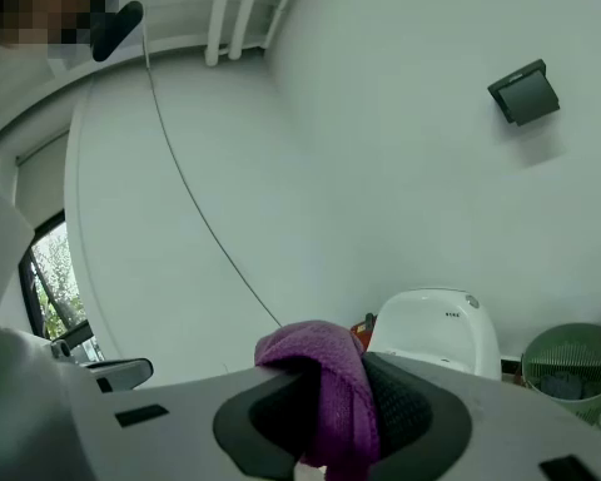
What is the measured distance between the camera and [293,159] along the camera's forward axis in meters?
1.254

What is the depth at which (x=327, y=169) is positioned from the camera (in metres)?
1.177

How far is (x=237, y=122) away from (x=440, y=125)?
1.205 metres

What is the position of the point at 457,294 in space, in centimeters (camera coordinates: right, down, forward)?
(44.4, 15.4, 41.1)

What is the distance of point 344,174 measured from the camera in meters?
1.055

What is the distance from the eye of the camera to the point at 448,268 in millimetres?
662

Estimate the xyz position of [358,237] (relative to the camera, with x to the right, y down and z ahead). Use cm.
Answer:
(35.4, -2.2, 112.2)

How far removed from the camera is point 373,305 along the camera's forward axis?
1178 mm

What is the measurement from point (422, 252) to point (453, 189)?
0.330 metres

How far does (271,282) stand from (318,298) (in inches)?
11.57

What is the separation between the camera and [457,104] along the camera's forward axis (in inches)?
17.22

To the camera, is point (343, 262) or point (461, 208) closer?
point (461, 208)

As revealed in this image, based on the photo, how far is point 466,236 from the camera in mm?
559

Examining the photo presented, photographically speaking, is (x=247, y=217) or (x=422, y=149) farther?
(x=247, y=217)

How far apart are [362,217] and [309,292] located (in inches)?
20.96

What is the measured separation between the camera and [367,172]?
90.8 centimetres

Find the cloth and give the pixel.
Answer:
(331, 402)
